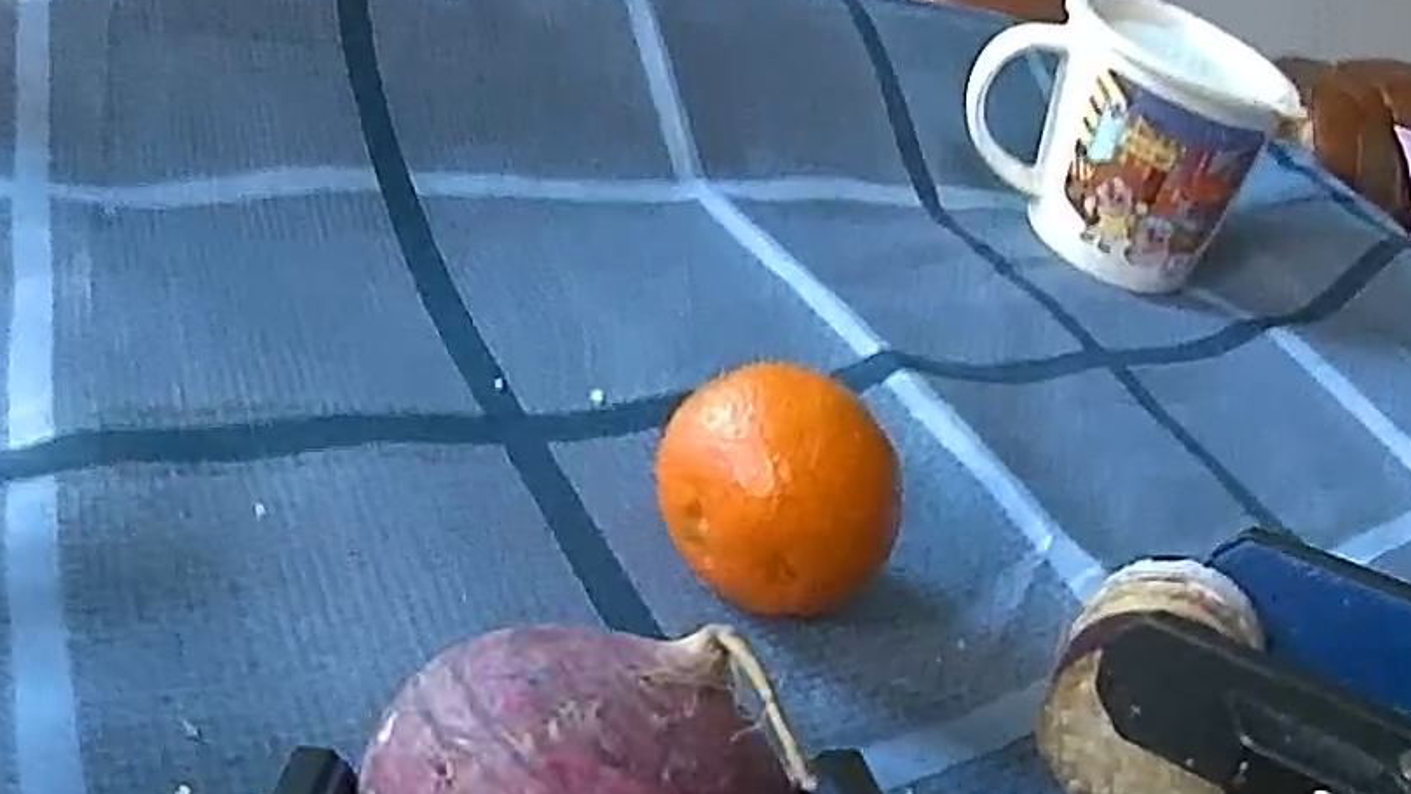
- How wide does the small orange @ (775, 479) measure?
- The small orange @ (775, 479) is roughly 0.04 metres across.
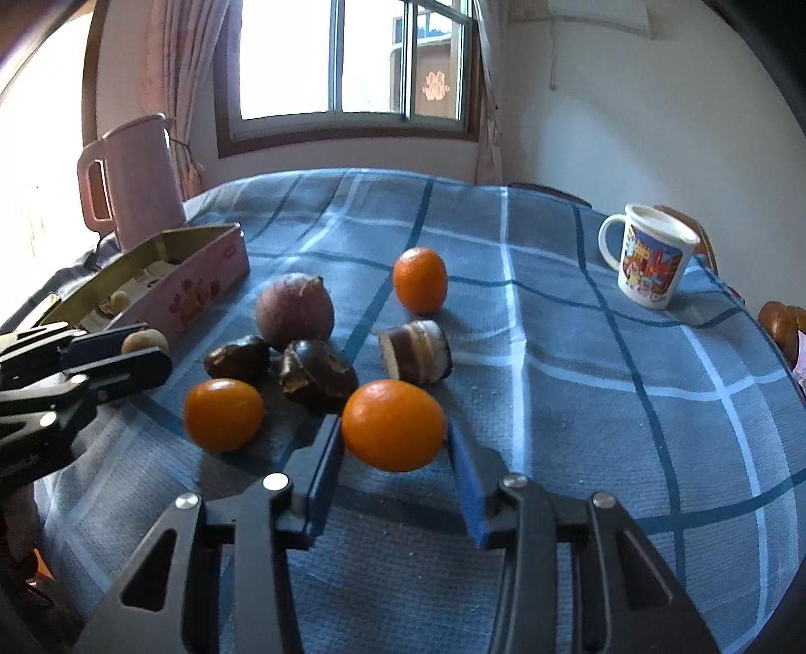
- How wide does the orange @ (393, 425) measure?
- The orange @ (393, 425) is roughly 0.04 metres across.
